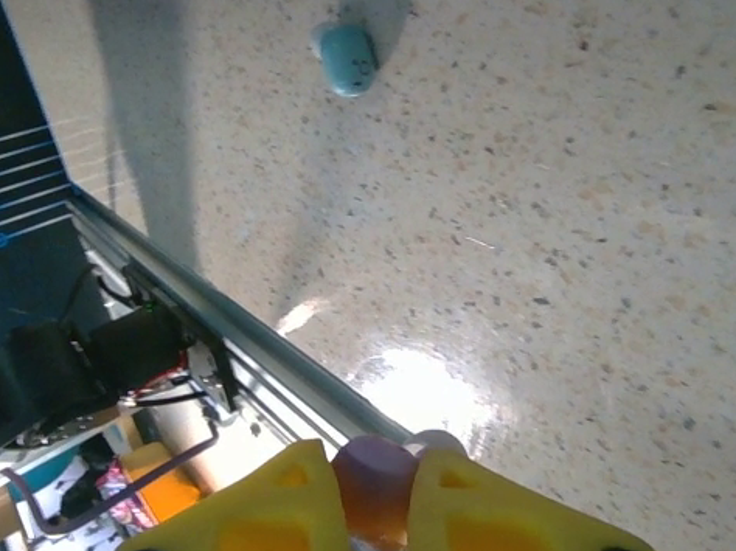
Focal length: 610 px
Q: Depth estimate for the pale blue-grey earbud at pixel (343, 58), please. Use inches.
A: 7
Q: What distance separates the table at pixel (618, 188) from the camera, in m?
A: 0.14
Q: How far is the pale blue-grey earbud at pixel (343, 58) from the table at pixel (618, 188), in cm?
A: 9
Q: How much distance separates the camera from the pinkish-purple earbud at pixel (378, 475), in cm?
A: 8
